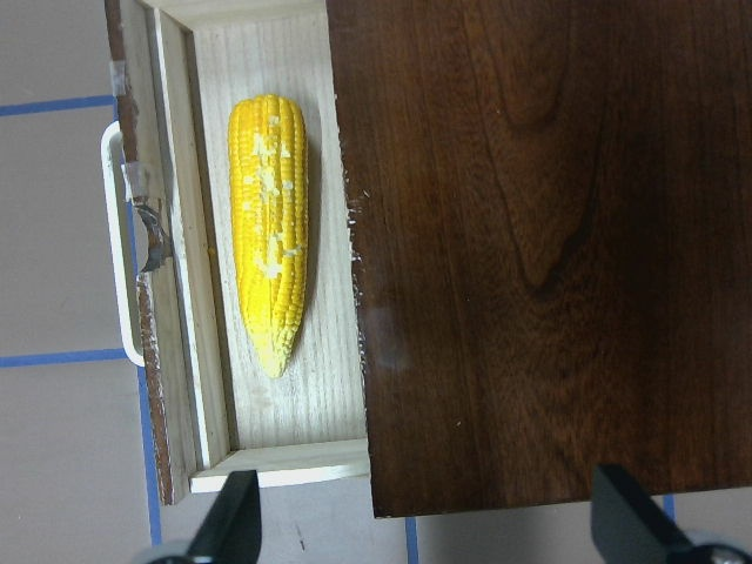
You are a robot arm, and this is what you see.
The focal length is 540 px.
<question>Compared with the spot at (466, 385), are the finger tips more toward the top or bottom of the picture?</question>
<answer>bottom</answer>
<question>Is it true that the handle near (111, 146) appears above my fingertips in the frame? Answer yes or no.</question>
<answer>yes</answer>
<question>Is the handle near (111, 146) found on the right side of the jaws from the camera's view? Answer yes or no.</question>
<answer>no</answer>
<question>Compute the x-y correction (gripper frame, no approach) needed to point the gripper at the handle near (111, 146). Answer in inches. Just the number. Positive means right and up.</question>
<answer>(-7.6, 5.0)</answer>
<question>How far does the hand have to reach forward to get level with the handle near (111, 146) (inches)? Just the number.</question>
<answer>8.6</answer>
